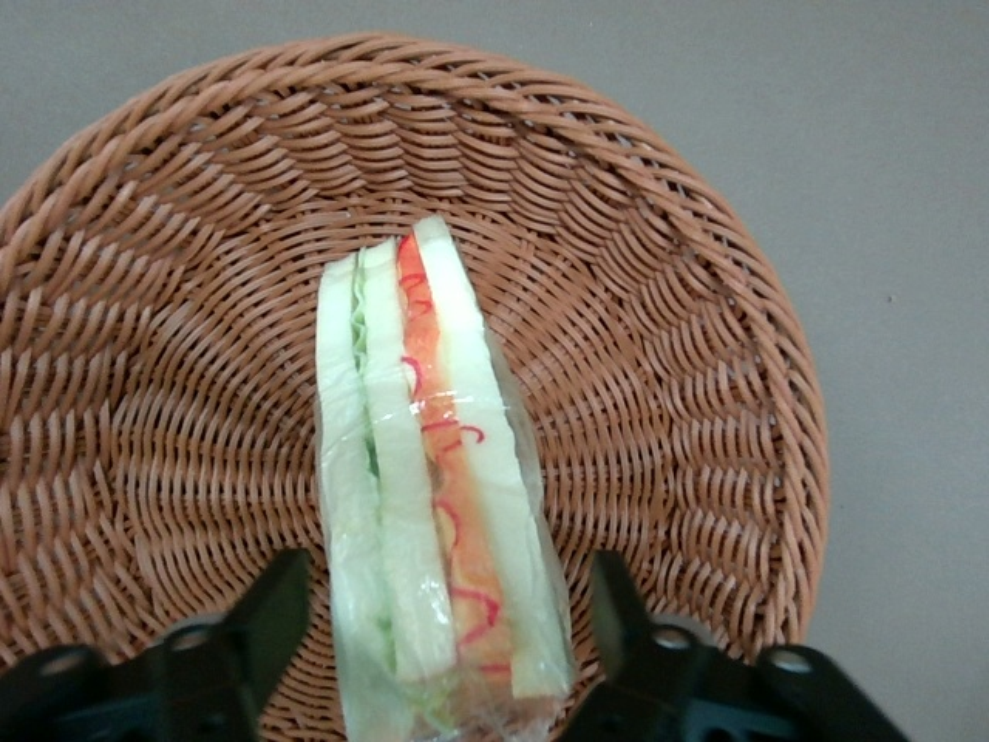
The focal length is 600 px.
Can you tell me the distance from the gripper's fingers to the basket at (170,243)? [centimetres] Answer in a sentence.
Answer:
The gap is 15.2 centimeters.
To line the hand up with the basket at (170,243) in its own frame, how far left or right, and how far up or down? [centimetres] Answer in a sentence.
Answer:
The gripper should go 10.3 centimeters to the left and 9.1 centimeters up.
